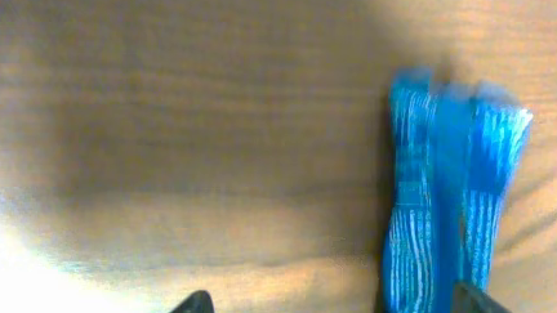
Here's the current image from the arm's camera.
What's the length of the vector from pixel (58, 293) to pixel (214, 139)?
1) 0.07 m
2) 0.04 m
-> 1) 0.07 m
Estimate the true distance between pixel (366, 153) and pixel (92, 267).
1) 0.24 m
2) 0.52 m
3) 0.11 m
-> 3) 0.11 m
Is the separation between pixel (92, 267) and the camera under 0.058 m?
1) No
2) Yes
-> 1) No
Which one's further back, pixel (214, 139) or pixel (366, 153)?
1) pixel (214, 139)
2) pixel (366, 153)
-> 2) pixel (366, 153)
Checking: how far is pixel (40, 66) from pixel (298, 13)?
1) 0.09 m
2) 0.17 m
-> 1) 0.09 m
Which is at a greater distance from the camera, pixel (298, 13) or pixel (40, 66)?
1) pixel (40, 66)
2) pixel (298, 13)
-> 2) pixel (298, 13)
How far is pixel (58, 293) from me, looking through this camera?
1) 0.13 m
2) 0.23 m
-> 1) 0.13 m
